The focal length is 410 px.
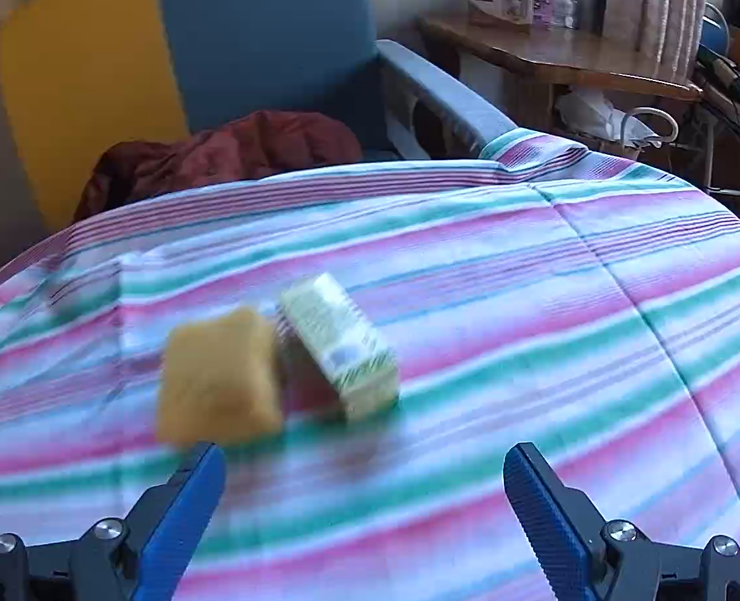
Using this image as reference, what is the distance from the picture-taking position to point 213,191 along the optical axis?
12.46 inches

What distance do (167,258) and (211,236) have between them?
0.038m

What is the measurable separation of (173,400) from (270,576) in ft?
0.305

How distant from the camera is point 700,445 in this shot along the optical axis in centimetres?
16.2

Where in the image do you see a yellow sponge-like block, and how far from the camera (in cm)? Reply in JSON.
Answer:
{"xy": [218, 384], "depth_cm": 17.3}

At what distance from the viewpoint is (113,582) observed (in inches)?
1.90

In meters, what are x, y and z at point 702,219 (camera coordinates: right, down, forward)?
(0.332, -0.090, 0.298)

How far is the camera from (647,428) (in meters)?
0.175

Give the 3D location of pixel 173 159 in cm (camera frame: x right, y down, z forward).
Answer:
(-24.2, -18.0, 44.0)

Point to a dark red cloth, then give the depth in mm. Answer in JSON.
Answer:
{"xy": [228, 153], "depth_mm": 420}

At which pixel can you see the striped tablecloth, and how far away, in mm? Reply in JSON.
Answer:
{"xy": [564, 302], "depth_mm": 236}

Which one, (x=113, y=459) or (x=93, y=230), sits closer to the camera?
(x=113, y=459)

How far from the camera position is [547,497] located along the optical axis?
0.262ft

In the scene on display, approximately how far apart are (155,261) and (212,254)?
4.6 centimetres

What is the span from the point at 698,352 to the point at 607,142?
631 mm

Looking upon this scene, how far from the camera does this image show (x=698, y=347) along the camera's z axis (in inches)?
8.08

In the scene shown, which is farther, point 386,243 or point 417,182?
point 417,182

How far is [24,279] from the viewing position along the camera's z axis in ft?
0.945

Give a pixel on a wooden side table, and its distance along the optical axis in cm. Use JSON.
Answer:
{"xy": [558, 55], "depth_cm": 59.5}

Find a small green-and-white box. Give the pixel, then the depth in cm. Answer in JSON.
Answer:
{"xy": [340, 348], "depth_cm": 18.6}

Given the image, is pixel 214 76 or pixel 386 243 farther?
pixel 214 76

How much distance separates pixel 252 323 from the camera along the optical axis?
0.192m
